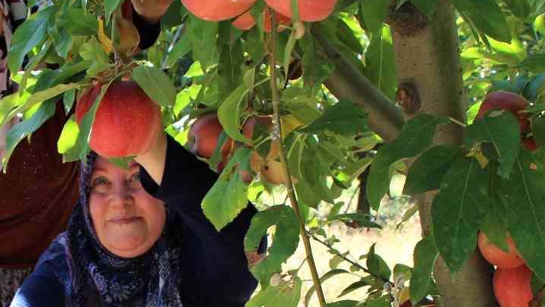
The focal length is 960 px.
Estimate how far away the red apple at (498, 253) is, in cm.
131.8
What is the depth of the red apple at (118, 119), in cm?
128.3
